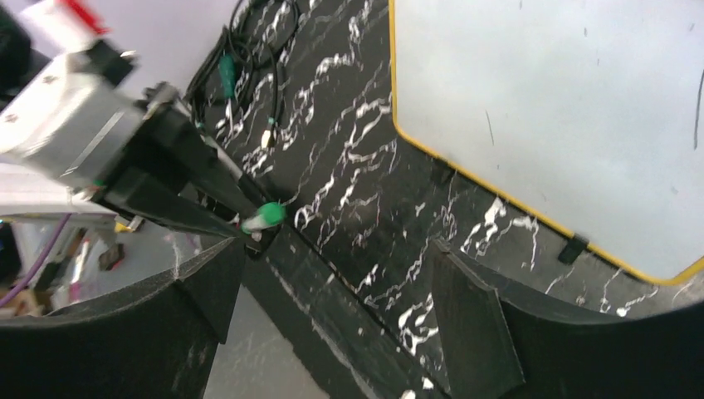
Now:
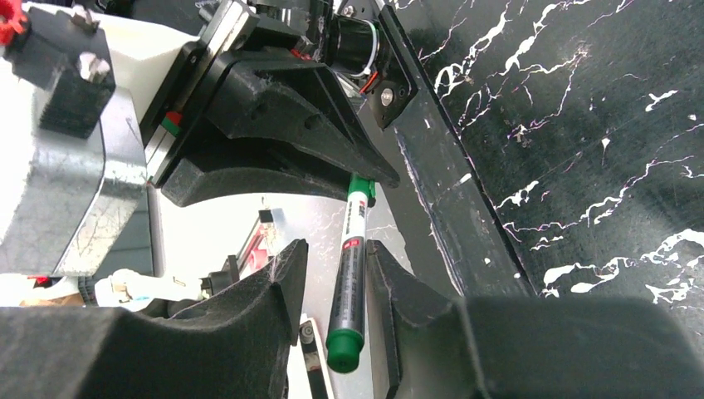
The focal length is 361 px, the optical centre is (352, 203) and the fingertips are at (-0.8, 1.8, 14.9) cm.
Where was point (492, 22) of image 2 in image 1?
[326, 180]
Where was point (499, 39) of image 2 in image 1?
[332, 188]
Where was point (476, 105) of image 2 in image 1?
[327, 229]
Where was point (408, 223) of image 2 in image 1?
[292, 327]
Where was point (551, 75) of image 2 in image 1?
[367, 204]
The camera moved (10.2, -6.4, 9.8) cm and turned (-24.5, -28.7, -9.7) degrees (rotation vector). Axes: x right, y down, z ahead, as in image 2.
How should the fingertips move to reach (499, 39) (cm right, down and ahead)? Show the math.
In image 1: (332, 188)
Lens distortion: small
Corrected for the turn = (332, 188) rotated by (24.5, 28.7, 9.7) degrees = (557, 19)
Parallax in x = 557 - 499 = 58 px
Pixels from centre = 557 - 352 = 205 px
Depth = (focal length · move right - pixels from centre · move ahead) / parallax = (361 · 10.2 - 205 · 9.8) / 58 = (3682.2 - 2009) / 58 = 1673.2 / 58 = 28.8 cm
Right of the camera = (x - centre x) · depth / focal length = (499 - 352) · 28.8 / 361 = 11.7 cm
Down from the camera = (y - centre y) · depth / focal length = (39 - 203) · 28.8 / 361 = -13.1 cm
Offset = (right, down, depth) - fingertips = (11.7, -13.1, 28.8) - (-0.8, 1.8, 14.9) = (12.5, -14.9, 13.9) cm
Would the fingertips close on that exact spot? no
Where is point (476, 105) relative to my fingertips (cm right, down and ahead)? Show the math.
In image 1: (327, 229)
Lens distortion: small
Corrected for the turn = (327, 229) rotated by (24.5, 28.7, 9.7) degrees = (536, 73)
Parallax in x = 536 - 476 = 60 px
Pixels from centre = 536 - 352 = 184 px
Depth = (focal length · move right - pixels from centre · move ahead) / parallax = (361 · 10.2 - 184 · 9.8) / 60 = (3682.2 - 1803.2) / 60 = 1879 / 60 = 31.3 cm
Right of the camera ≈ 10.9 cm
Down from the camera ≈ -8.6 cm
Offset = (right, down, depth) - fingertips = (10.9, -8.6, 31.3) - (-0.8, 1.8, 14.9) = (11.7, -10.4, 16.4) cm
Would the fingertips close on that exact spot? no
